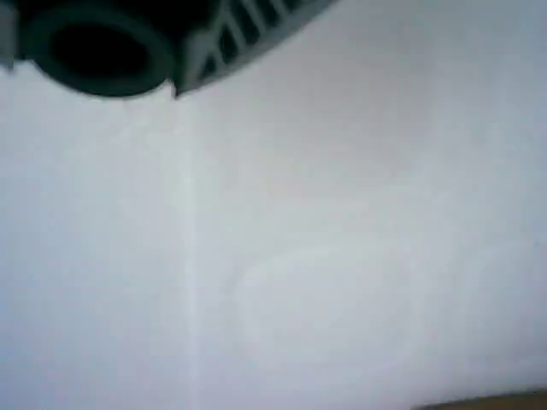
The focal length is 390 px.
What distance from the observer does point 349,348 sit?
234 millimetres

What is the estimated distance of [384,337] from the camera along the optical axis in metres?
0.235

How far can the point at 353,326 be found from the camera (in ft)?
0.763

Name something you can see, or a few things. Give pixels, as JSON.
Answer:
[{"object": "black sleeve", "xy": [98, 53]}]

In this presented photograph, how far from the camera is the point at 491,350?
0.232 meters
